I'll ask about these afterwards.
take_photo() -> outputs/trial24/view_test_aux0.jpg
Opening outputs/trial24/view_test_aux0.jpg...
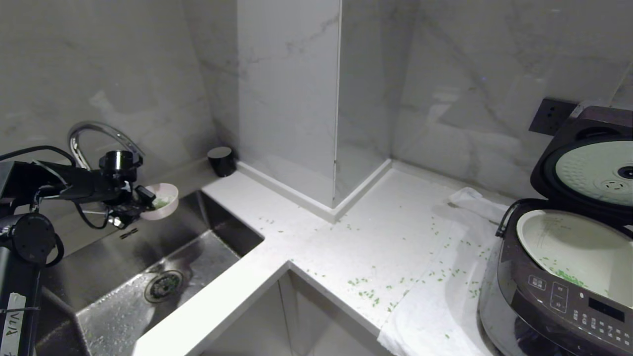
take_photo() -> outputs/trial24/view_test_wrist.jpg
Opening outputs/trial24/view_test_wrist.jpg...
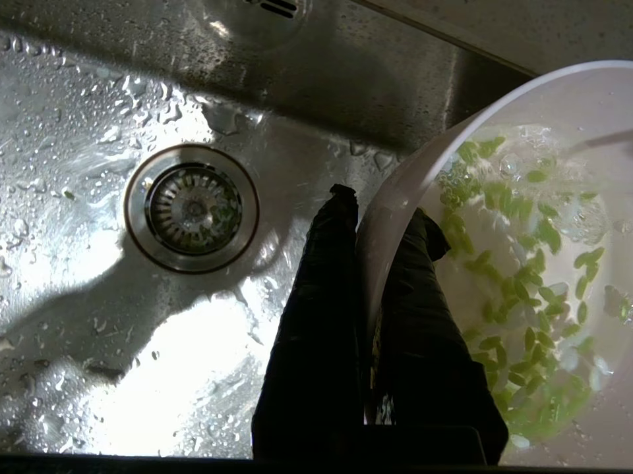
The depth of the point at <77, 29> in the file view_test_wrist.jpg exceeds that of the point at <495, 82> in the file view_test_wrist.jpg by 0.081 meters.
